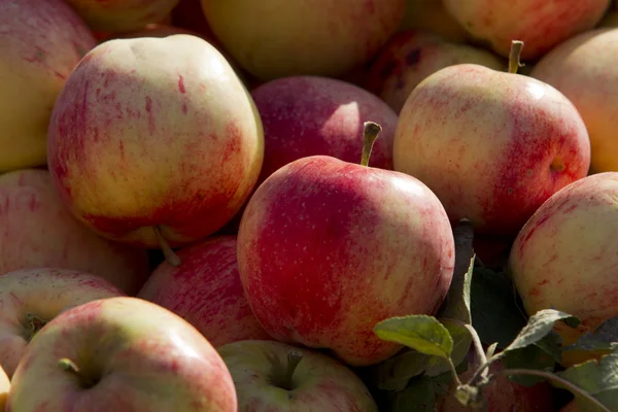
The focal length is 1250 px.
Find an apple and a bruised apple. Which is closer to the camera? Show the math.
Apple: pixel (343, 253), depth ≈ 40.7 cm
Bruised apple: pixel (156, 141), depth ≈ 44.9 cm
Comparison: 40.7 < 44.9
Answer: apple
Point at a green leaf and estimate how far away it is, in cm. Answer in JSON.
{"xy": [417, 334], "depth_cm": 37.3}
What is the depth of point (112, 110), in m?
0.45
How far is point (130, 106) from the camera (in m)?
0.45
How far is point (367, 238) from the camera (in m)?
0.41
